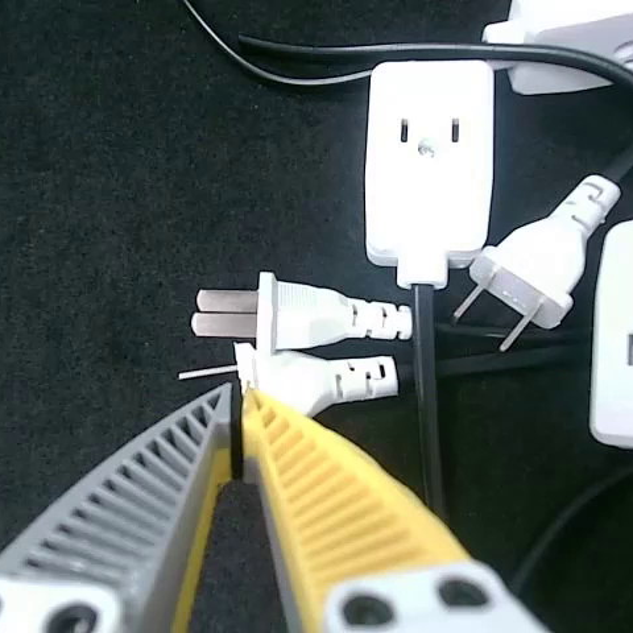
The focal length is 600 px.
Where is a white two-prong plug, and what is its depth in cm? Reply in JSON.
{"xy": [288, 315], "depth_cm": 13.8}
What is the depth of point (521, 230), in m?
0.138
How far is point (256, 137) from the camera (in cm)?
17.1
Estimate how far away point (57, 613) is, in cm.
7.0
